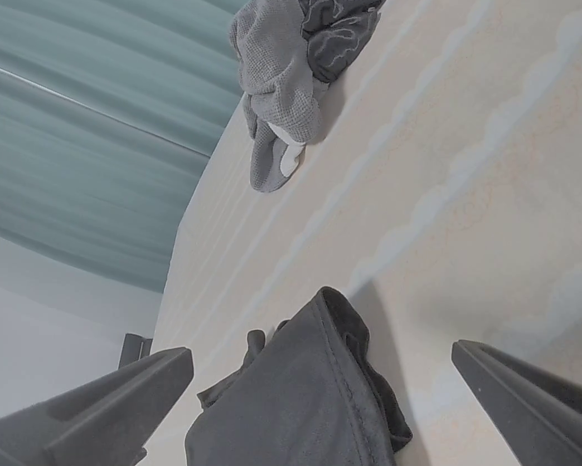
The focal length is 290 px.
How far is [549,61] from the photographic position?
8.5 cm

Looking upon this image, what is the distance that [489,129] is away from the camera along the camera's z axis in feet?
0.37

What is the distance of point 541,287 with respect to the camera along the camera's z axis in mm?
79

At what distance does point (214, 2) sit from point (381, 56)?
1330 mm

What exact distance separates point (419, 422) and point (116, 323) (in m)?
2.76

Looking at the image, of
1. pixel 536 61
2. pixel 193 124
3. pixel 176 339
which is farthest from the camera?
pixel 193 124

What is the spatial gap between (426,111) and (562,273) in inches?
4.76

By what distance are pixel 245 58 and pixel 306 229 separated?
191mm

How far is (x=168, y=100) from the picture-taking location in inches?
55.61

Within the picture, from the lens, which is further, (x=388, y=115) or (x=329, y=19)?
(x=329, y=19)

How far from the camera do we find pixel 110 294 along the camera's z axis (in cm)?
238.5

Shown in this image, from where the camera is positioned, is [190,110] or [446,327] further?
[190,110]

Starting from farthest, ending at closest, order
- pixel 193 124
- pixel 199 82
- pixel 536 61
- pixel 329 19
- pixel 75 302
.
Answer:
pixel 75 302 → pixel 193 124 → pixel 199 82 → pixel 329 19 → pixel 536 61

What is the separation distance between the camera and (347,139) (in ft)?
0.76

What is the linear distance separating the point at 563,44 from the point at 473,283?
117 millimetres

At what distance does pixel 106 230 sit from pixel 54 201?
1.472 ft

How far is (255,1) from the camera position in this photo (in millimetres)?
283

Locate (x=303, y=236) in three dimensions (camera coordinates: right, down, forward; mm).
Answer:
(11, 3, 247)

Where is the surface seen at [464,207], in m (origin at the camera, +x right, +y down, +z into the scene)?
(0.079, -0.010, 0.117)

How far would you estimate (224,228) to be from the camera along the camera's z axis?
1.760ft

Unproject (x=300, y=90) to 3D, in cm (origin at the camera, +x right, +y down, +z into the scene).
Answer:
(0.7, -12.9, 24.4)

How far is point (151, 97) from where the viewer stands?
1391mm

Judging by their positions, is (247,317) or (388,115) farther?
(247,317)
